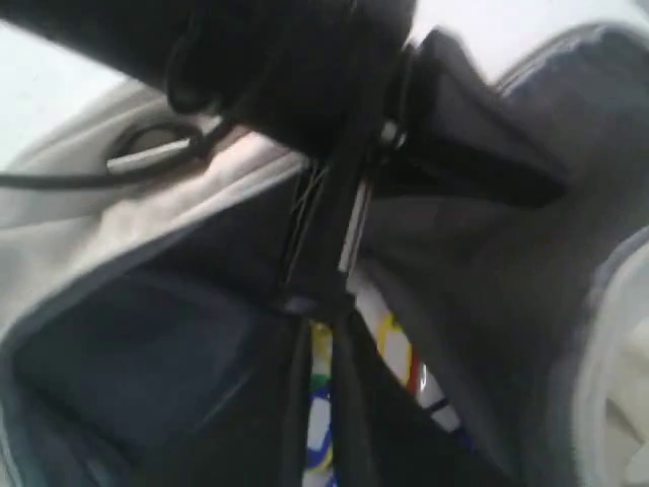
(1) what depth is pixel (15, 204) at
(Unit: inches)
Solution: 8.5in
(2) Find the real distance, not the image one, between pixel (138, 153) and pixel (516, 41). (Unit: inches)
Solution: 14.2in
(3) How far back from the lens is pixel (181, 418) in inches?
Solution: 9.5in
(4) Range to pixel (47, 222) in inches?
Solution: 8.8in
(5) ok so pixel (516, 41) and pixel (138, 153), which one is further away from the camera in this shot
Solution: Pixel (516, 41)
